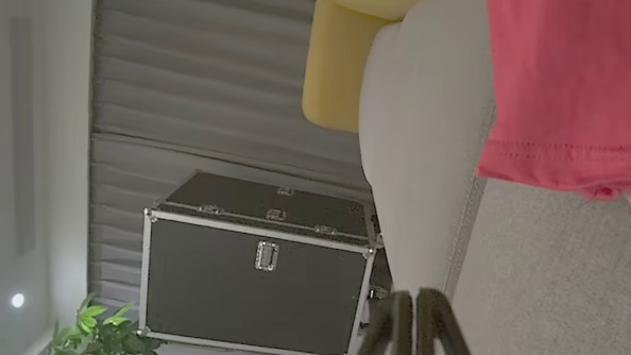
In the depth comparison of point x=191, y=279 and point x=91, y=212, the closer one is point x=191, y=279.
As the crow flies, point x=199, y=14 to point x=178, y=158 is 0.93 meters.
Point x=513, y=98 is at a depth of 0.20 meters.
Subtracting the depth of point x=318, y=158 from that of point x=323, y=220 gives -0.71 meters.
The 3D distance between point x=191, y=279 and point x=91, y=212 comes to 1.49 meters.
